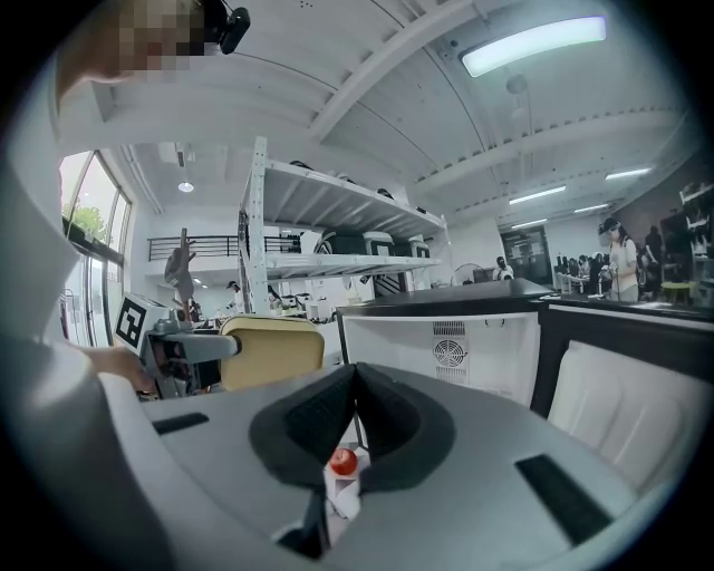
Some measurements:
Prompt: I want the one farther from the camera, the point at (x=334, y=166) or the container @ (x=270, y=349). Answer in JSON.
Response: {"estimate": "point at (x=334, y=166)"}

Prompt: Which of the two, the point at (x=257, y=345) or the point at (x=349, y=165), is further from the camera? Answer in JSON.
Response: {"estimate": "point at (x=349, y=165)"}

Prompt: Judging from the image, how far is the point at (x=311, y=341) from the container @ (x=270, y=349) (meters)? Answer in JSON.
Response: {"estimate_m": 0.06}

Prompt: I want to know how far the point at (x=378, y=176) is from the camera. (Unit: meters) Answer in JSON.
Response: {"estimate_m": 1.96}

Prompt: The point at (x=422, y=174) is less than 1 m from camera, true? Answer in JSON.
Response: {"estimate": false}

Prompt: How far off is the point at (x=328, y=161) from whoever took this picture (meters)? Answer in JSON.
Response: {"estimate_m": 1.58}

